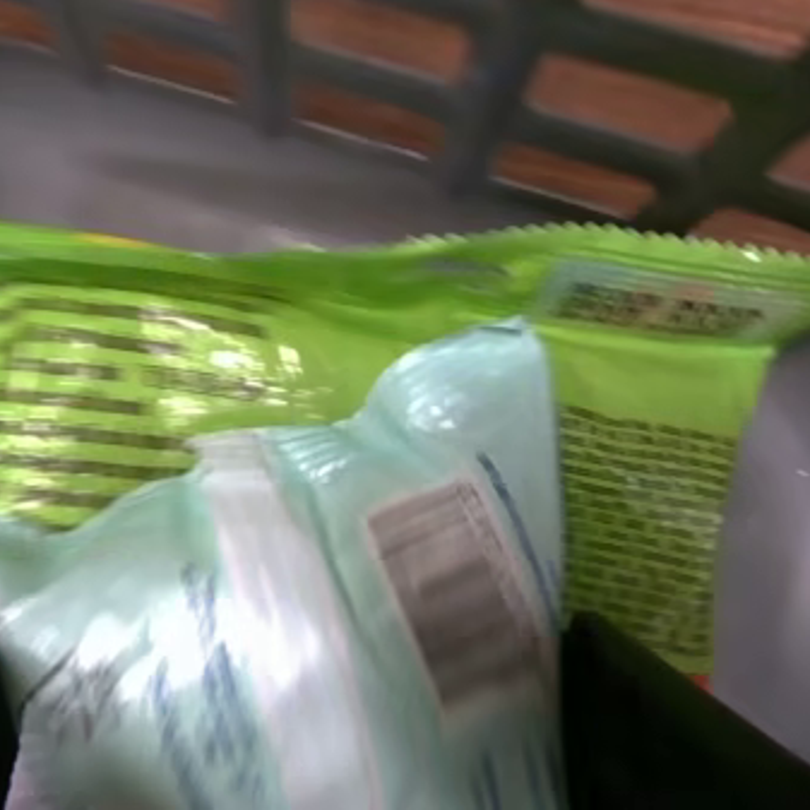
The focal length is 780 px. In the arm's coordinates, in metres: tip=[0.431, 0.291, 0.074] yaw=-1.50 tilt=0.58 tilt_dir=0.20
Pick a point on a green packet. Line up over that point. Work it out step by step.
Green packet: pixel (133, 349)
Spot straight below the gripper: (285, 656)
Gap right in the picture ≈ -0.022 m
Gap up in the picture ≈ 0.040 m
Picture right, in the arm's axes = (cos(yaw), sin(yaw)) = (cos(-1.50), sin(-1.50)) = (0.071, -0.997)
Picture up, in the arm's axes = (-sin(yaw), cos(yaw)) = (0.997, 0.071)
Move = gap right * picture right + gap up * picture up = -0.022 * (0.071, -0.997) + 0.040 * (0.997, 0.071) = (0.038, 0.025) m
Target = tip + move = (0.431, 0.291) + (0.038, 0.025) = (0.469, 0.316) m
Length of the move = sqrt(0.038^2 + 0.025^2) = 0.045 m
Lined up before the move (within 0.02 m)? 0.045 >= 0.02, so no
